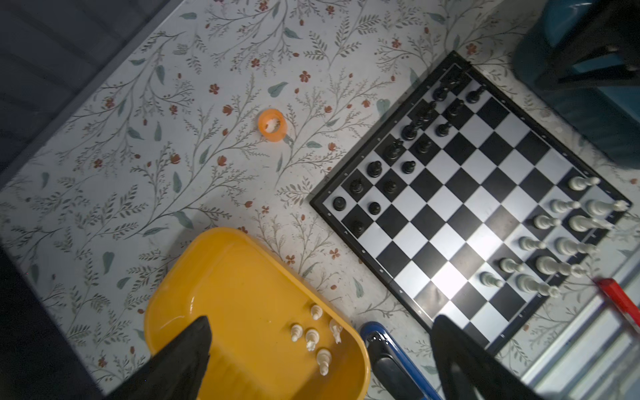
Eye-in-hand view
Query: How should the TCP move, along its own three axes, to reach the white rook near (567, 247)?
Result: 11.6 inches right, 3.1 inches down, 5.8 inches forward
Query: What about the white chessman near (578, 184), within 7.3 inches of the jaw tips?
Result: Nope
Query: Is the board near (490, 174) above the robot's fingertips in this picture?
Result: Yep
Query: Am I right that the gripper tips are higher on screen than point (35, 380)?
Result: Yep
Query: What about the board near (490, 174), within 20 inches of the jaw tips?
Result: Yep
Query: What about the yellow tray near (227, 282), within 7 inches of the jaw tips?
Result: Nope
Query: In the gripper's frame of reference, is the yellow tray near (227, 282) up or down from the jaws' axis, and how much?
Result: 5.9 inches down
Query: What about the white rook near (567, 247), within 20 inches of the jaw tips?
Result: Yep
